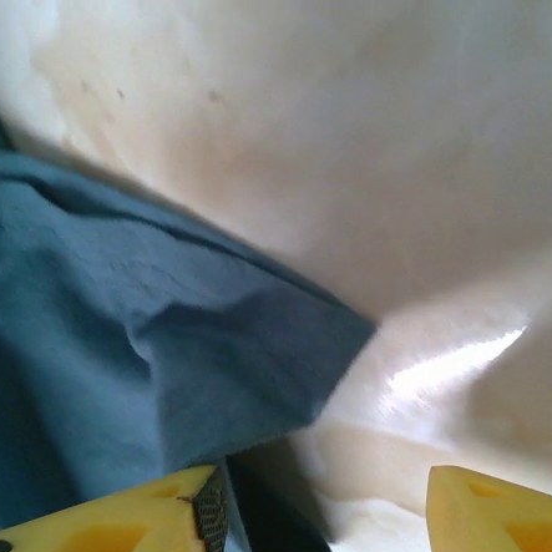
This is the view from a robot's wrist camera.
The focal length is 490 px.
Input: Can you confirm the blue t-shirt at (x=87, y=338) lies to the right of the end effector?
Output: no
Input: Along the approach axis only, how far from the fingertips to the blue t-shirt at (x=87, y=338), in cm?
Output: 4.5 cm
